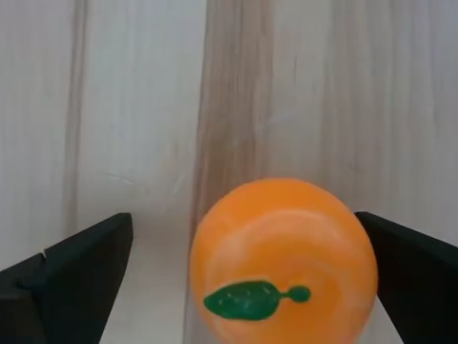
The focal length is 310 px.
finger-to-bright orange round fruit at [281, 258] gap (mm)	31
